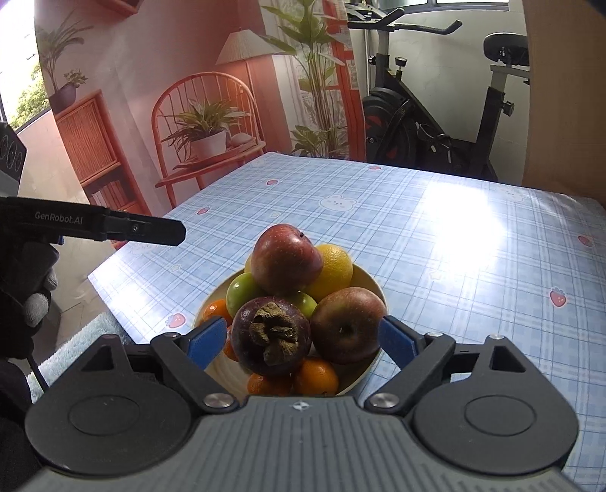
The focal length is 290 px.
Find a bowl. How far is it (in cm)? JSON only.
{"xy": [228, 373], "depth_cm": 24.5}
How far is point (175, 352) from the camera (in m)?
0.076
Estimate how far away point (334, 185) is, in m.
0.537
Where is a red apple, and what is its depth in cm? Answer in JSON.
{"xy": [285, 260], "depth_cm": 23.7}
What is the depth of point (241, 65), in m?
0.888
